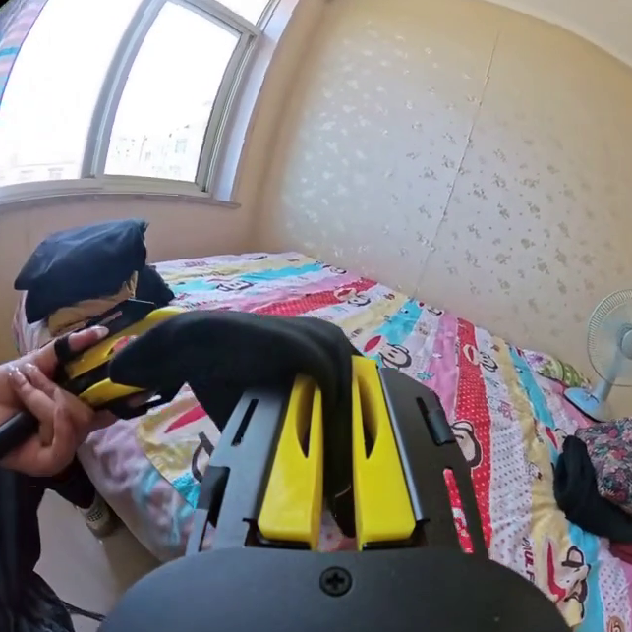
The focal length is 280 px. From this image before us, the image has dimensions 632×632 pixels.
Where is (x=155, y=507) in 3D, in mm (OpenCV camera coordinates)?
(-207, 224, 255)

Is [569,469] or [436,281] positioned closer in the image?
[569,469]

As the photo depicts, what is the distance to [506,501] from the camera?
335mm

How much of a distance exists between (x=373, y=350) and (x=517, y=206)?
1261 millimetres

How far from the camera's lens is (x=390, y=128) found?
1.47 meters

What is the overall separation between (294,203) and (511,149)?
139.3cm

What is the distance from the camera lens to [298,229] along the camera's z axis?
1882 mm

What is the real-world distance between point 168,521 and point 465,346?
3.947ft

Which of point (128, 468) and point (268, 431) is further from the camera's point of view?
point (128, 468)

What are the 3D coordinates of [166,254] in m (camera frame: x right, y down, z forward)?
(-0.842, -0.376, 1.454)

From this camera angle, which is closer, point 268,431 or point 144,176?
point 268,431

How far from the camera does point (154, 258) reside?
1.39 metres

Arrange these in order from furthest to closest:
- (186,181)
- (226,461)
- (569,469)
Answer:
(186,181), (569,469), (226,461)

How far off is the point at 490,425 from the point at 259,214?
1956 mm

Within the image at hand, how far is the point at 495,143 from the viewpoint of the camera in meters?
1.21

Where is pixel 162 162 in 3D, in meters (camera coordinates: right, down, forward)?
(-0.914, -0.953, 1.424)

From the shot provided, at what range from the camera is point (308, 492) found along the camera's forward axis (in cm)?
6.0

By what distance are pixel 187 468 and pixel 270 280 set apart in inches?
38.41

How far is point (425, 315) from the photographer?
4.431ft

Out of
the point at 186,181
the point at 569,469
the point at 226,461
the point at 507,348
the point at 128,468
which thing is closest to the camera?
the point at 226,461

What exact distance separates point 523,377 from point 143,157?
2.22 meters

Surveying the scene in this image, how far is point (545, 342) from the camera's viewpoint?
4.117 feet

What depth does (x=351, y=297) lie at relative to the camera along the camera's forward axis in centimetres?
124.3
